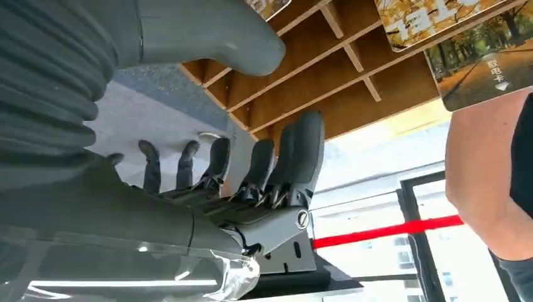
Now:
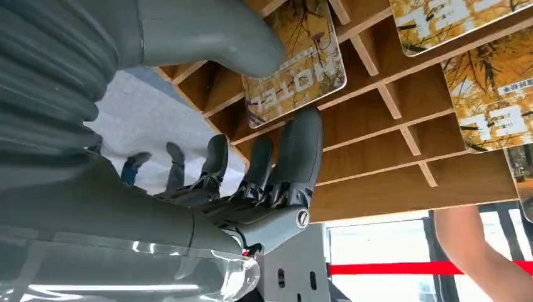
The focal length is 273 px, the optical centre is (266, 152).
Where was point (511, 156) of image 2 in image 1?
[432, 62]
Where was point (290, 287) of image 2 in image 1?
[276, 258]
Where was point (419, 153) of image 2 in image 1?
[362, 70]
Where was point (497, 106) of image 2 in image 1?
[411, 11]
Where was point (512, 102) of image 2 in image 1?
[420, 6]
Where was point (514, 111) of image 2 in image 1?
[422, 12]
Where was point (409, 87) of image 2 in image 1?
[348, 12]
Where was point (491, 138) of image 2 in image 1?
[408, 37]
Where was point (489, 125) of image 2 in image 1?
[406, 27]
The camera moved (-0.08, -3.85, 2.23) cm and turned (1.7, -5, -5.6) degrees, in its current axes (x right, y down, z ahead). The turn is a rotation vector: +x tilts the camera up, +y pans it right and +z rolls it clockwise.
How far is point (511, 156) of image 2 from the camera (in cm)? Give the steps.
Match in image 1: (432, 62)
Lens distortion: small
Without the rotation = (432, 62) rotated by (-1.7, 5, 5.6) degrees = (473, 84)
Shift in y = 84 − 156 = -72 px
Pixels from centre = 84 − 152 = -68 px
Depth = (focal length × move down − pixels from centre × move ahead) ÷ shift = (273 × (-3.85) − (-68) × 2.23) ÷ (-72) = (-1051.05 − (-151.64)) ÷ (-72) = -899.41 ÷ (-72) = 12.5 cm
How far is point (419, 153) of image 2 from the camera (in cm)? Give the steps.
Match in image 1: (362, 70)
Lens distortion: small
Without the rotation = (362, 70) rotated by (-1.7, 5, 5.6) degrees = (396, 87)
Shift in y = 87 − 153 = -66 px
Pixels from centre = 87 − 152 = -65 px
Depth = (focal length × move down − pixels from centre × move ahead) ÷ shift = (273 × (-3.85) − (-65) × 2.23) ÷ (-66) = (-1051.05 − (-144.95)) ÷ (-66) = -906.1 ÷ (-66) = 13.7 cm
